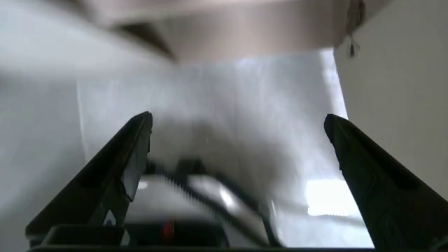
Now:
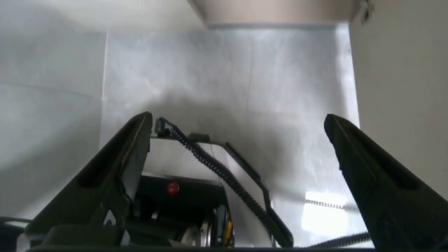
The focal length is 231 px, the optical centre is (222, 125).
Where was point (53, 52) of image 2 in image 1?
[17, 117]
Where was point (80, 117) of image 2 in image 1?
[61, 174]
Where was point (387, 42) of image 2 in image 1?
[379, 89]
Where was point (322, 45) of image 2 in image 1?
[307, 67]
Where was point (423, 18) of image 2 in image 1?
[419, 83]
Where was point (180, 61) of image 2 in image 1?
[159, 99]
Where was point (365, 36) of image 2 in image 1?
[353, 71]
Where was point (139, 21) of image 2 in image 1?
[106, 72]
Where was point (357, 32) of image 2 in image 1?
[343, 62]
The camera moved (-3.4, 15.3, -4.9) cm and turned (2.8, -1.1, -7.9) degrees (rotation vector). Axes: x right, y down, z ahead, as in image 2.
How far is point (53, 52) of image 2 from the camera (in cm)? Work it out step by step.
In image 1: (17, 117)
Lens distortion: small
With the camera's turn undone = (17, 117) rotated by (-2.8, 1.1, 7.9) degrees = (28, 101)
Shift in y = 101 - 52 = 49 px
Pixels from centre = 101 - 125 = -24 px
Depth = (focal length * move down - pixels from centre * move ahead) / shift = (231 * 15.3 - (-24) * (-4.9)) / 49 = (3534.3 - 117.6) / 49 = 3416.7 / 49 = 69.7 cm
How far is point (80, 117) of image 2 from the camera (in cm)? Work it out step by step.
In image 1: (61, 174)
Lens distortion: small
With the camera's turn undone = (61, 174) rotated by (-2.8, 1.1, 7.9) degrees = (60, 163)
Shift in y = 163 - 117 = 46 px
Pixels from centre = 163 - 125 = 38 px
Depth = (focal length * move down - pixels from centre * move ahead) / shift = (231 * 15.3 - 38 * (-4.9)) / 46 = (3534.3 - (-186.2)) / 46 = 3720.5 / 46 = 80.9 cm
